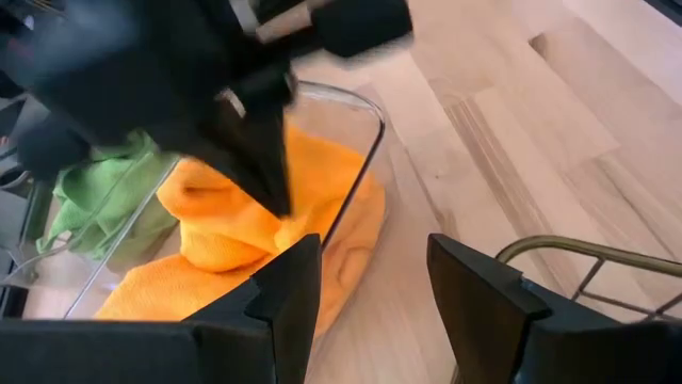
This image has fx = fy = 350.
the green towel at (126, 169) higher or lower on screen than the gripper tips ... higher
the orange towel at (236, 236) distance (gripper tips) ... 16.1 centimeters
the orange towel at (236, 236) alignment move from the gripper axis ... left: 8.7 centimeters / down: 5.5 centimeters
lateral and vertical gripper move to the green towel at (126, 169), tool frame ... left: 22.7 centimeters / down: 3.6 centimeters
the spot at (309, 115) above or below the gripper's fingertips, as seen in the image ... above
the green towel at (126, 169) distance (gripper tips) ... 32.5 centimeters
